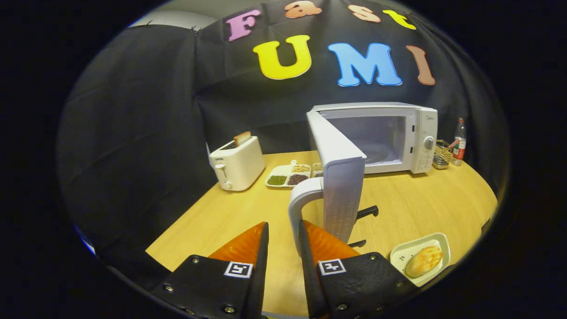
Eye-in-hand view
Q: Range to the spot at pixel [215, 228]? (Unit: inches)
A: Its depth is about 13.7 in.
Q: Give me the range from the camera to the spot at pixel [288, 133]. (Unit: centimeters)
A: I'd say 81.6 cm.
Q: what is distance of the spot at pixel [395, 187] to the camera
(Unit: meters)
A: Around 0.346 m.
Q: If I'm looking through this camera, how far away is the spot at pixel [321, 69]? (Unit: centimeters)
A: The spot at pixel [321, 69] sits about 62.9 cm away.
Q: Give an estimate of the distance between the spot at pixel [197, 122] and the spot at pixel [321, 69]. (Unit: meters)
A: That's roughly 0.797 m.
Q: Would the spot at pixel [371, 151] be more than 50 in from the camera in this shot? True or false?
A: False
